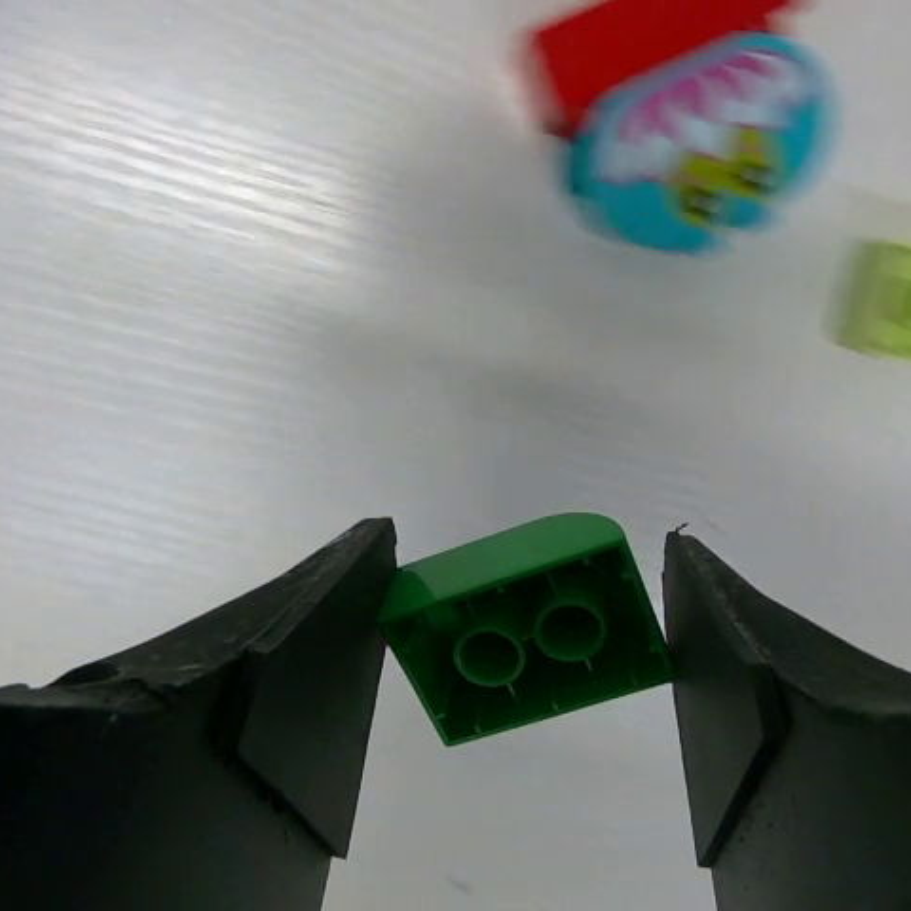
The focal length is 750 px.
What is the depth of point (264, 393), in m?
0.20
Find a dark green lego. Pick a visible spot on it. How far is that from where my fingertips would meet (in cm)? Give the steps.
Where the fingertips would meet: at (527, 545), depth ≈ 14.9 cm
Dark green lego: at (530, 627), depth ≈ 12.9 cm
Forward = object depth - fingertip depth = 12.9 - 14.9 = -2.0 cm
Right of the fingertips ≈ 0.1 cm
Down from the fingertips ≈ 1.2 cm
Total distance = √(forward² + right² + down²) = √((-2.0)² + 0.1² + 1.2²) = 2.3 cm
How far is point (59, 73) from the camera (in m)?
0.17
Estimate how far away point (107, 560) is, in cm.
21.1
